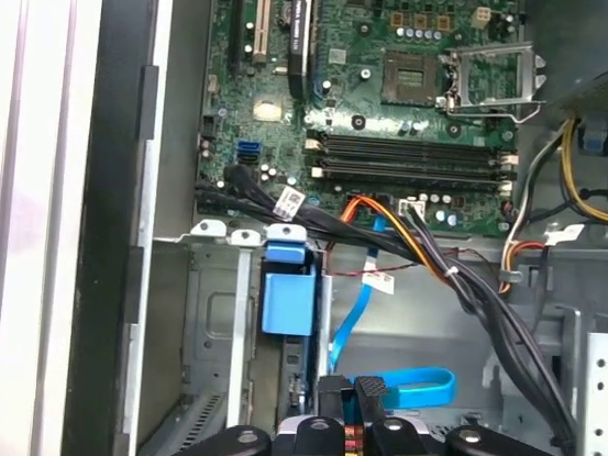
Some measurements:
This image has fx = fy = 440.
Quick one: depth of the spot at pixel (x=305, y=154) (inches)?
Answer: Around 13.2 in.
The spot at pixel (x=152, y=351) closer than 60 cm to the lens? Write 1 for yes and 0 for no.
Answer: 1
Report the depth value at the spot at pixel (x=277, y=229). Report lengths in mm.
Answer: Around 192 mm.
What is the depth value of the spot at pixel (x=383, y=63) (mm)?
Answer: Around 339 mm.
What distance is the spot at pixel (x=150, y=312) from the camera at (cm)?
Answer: Around 25.8 cm.
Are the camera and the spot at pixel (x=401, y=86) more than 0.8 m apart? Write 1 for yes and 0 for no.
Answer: 0
